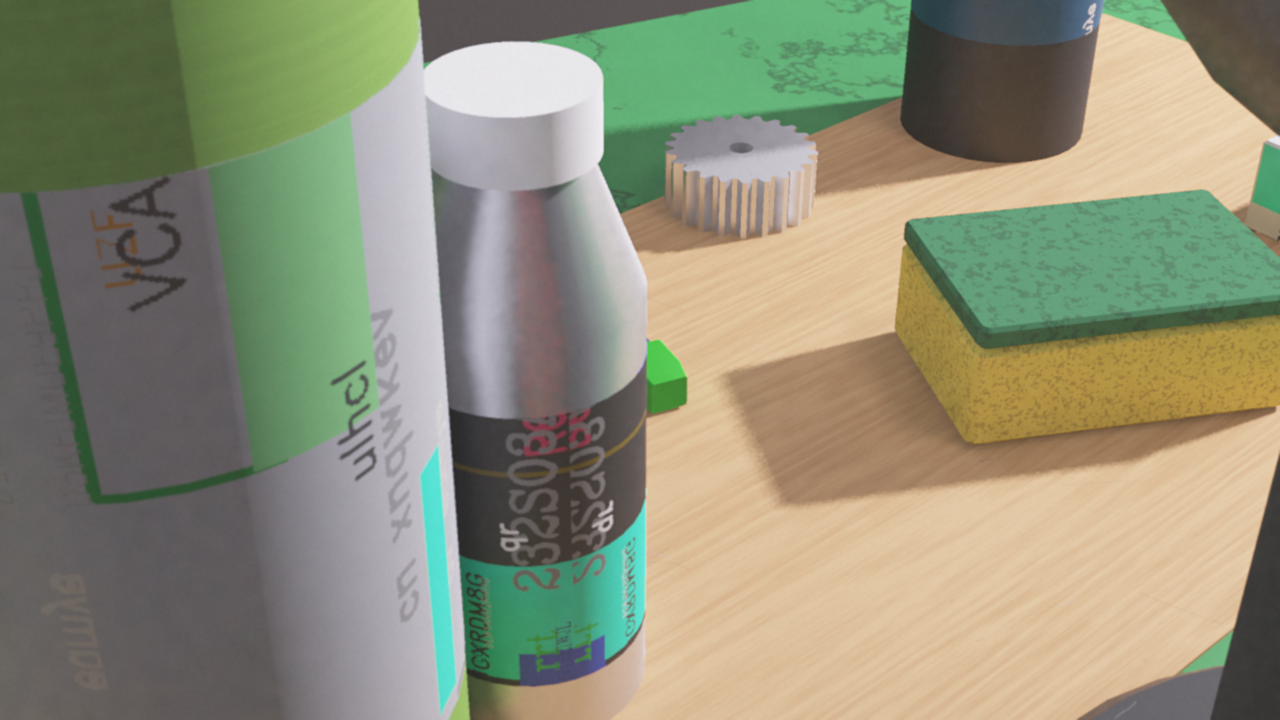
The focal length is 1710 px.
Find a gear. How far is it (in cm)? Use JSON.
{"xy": [740, 176], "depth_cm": 49.5}
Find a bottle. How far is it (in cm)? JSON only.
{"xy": [540, 383], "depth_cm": 28.7}
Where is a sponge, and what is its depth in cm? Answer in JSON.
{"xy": [1090, 314], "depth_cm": 40.1}
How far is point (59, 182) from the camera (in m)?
0.193
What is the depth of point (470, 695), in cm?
33.1
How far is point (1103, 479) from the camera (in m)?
0.405
